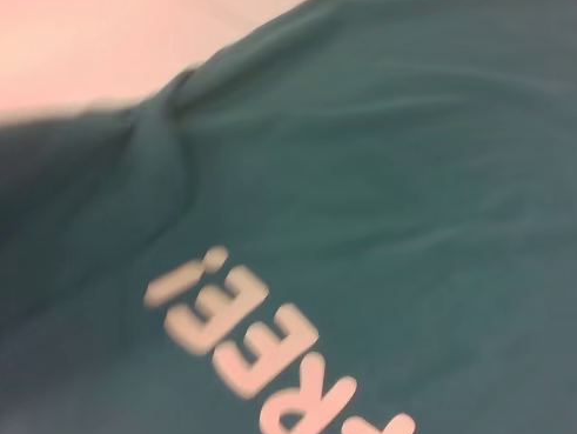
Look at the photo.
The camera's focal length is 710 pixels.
the spot at pixel (390, 2) camera depth: 64.4 cm.
the spot at pixel (255, 95) vs the spot at pixel (369, 240) farther: The spot at pixel (255, 95).
distance from camera to the spot at pixel (544, 202): 45.7 cm.
the spot at pixel (356, 329) or the spot at pixel (323, 194) nearer camera: The spot at pixel (356, 329).
Distance (the spot at pixel (369, 240), the spot at pixel (255, 95)): 17.3 cm.
